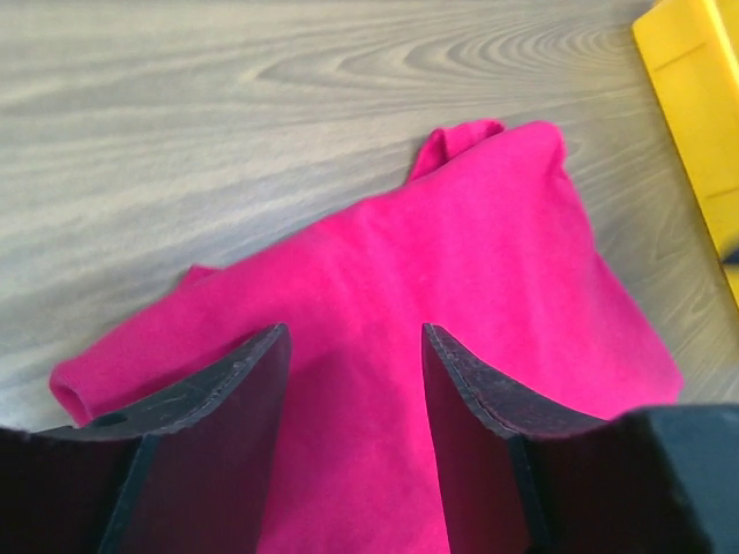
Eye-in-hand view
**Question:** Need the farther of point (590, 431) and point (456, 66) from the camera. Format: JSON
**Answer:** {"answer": "point (456, 66)"}

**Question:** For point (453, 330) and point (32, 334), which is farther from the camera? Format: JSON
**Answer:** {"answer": "point (453, 330)"}

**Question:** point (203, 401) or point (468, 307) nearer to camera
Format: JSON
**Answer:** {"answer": "point (203, 401)"}

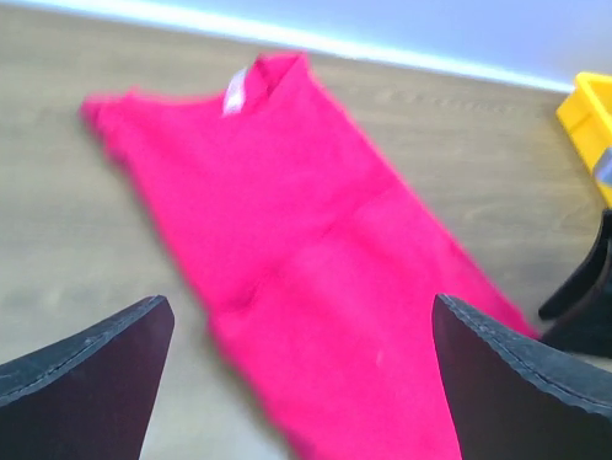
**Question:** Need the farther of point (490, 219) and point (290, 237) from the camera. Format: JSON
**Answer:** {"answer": "point (490, 219)"}

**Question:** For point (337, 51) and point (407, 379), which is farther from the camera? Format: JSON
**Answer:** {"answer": "point (337, 51)"}

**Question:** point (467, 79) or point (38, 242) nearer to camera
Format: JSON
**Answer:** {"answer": "point (38, 242)"}

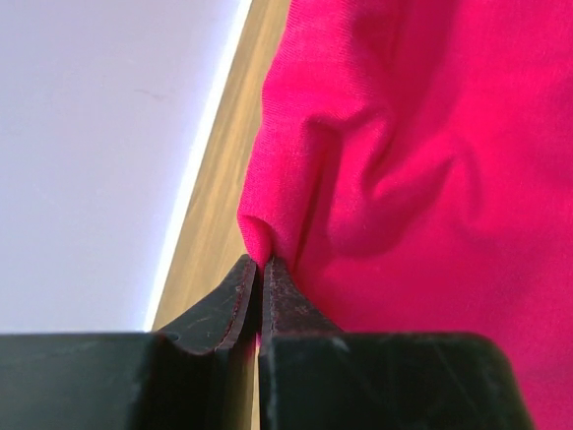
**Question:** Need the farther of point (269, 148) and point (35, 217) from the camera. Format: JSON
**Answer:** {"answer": "point (35, 217)"}

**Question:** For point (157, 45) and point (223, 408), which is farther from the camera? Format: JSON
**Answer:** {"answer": "point (157, 45)"}

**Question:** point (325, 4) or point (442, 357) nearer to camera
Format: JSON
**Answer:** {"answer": "point (442, 357)"}

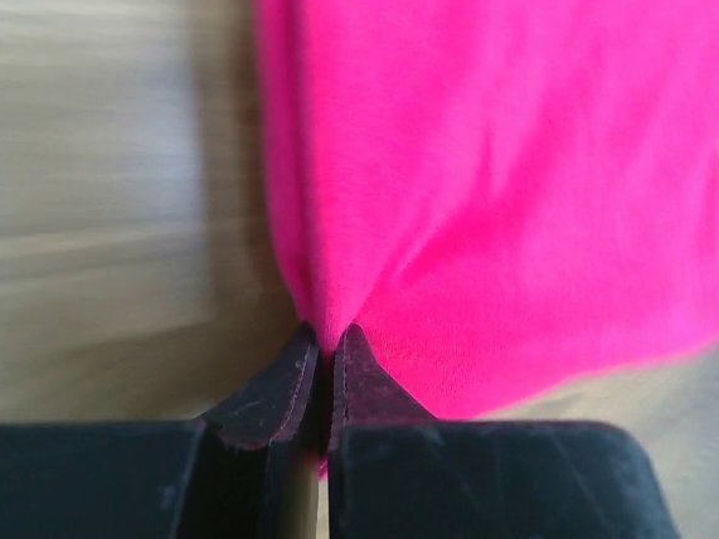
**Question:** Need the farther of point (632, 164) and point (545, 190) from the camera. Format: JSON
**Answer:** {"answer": "point (632, 164)"}

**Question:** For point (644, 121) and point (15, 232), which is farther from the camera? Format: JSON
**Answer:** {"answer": "point (644, 121)"}

